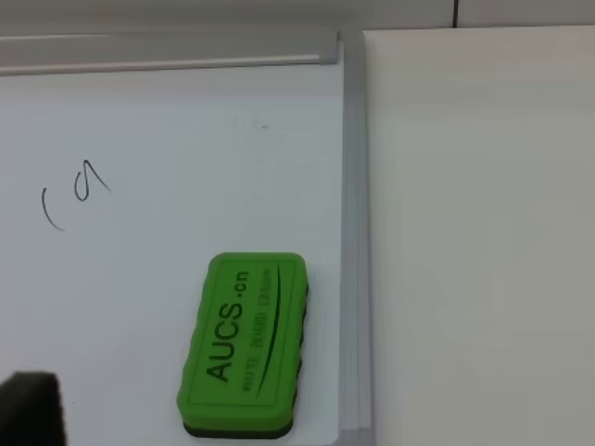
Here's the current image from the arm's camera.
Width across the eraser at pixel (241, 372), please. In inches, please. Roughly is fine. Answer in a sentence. The span of the eraser at pixel (241, 372) from edge to edge is 2 inches.
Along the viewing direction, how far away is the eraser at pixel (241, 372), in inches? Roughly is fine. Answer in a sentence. The eraser at pixel (241, 372) appears at a camera distance of 17 inches.
